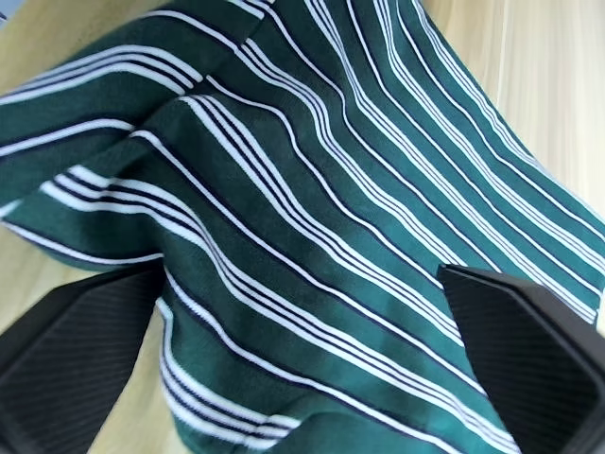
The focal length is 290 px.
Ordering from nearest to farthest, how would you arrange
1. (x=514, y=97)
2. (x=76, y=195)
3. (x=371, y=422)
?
(x=76, y=195) < (x=371, y=422) < (x=514, y=97)

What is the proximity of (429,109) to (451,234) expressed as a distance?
0.081m

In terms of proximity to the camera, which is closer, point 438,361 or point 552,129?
point 438,361

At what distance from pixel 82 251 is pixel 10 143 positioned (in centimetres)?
3.9

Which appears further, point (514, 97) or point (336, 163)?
point (514, 97)

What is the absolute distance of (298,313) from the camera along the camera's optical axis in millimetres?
119

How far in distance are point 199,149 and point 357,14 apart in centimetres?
12.8

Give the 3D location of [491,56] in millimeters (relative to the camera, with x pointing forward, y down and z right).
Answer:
(228, -152, 151)

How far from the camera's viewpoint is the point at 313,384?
0.379 feet

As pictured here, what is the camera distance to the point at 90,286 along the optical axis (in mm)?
66

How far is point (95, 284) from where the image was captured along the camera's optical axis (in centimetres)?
6.7

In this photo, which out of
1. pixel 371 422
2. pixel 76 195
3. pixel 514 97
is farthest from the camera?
pixel 514 97

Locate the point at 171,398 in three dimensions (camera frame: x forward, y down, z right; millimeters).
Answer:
(97, 51, -44)

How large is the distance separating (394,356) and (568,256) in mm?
184

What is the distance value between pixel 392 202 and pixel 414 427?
0.363 feet

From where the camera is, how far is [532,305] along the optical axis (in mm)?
58

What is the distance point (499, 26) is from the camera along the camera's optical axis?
0.799 ft

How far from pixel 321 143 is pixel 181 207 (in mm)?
74

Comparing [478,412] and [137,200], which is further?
[478,412]

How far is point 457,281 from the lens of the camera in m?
0.084

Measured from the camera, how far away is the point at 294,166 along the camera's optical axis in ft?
0.426

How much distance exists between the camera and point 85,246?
0.095 m

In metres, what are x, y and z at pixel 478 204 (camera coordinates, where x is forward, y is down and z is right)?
(0.192, -0.028, 0.118)
